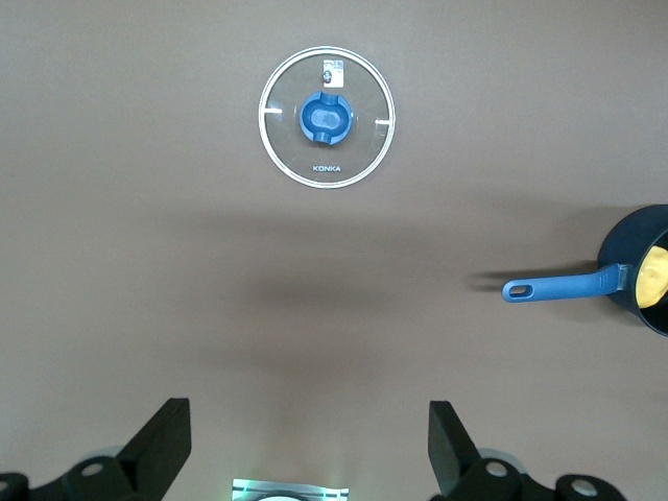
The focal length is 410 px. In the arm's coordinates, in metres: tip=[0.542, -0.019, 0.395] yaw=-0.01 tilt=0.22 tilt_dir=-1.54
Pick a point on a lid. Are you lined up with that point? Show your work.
Lid: pixel (326, 103)
Where the gripper would land: (325, 210)
Offset right in the image ≈ 0.005 m
Offset up in the image ≈ 0.133 m
Image right, in the arm's axes = (cos(yaw), sin(yaw)) = (cos(-0.01), sin(-0.01)) = (1.000, -0.010)
Image up, in the arm's axes = (-sin(yaw), cos(yaw)) = (0.010, 1.000)
Move = offset right × image right + offset up × image up = 0.005 × (1.000, -0.010) + 0.133 × (0.010, 1.000) = (0.006, 0.133) m
Target = tip + move = (0.542, -0.019) + (0.006, 0.133) = (0.548, 0.114) m
Distance to move = √(0.006² + 0.133²) = 0.133 m
Lined up (within 0.02 m)? 0.133 ≥ 0.02, so no
